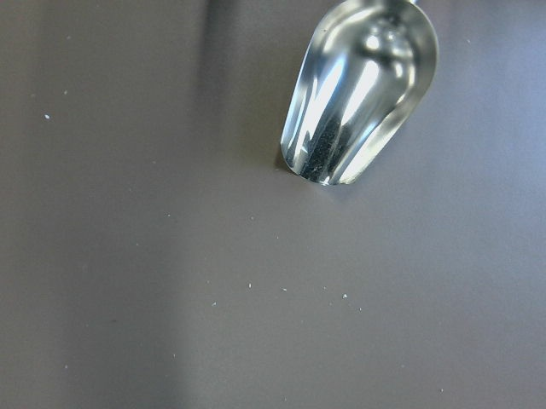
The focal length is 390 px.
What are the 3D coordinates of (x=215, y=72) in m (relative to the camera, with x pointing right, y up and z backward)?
(-0.048, 0.106, -0.320)

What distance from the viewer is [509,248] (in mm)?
350

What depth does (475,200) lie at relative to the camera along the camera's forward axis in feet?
1.136

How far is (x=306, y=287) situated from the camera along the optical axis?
0.331 meters

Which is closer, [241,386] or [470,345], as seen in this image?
[241,386]

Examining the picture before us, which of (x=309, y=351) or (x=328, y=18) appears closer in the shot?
(x=328, y=18)

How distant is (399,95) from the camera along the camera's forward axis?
1.003 ft

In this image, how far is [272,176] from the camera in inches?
12.85

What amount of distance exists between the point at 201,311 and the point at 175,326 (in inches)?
0.95

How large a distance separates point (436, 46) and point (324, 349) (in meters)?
0.260

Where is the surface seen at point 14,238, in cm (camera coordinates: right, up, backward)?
(-20.1, -2.7, -30.4)

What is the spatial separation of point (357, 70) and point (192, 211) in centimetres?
17.2

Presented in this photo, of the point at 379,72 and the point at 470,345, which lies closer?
the point at 379,72

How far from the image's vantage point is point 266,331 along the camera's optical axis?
327mm

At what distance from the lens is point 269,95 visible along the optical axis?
0.325 m

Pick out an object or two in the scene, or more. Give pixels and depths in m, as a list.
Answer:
- metal scoop (359, 94): 0.307 m

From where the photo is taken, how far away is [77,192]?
309 millimetres

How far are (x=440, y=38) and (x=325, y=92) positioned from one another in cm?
12.5
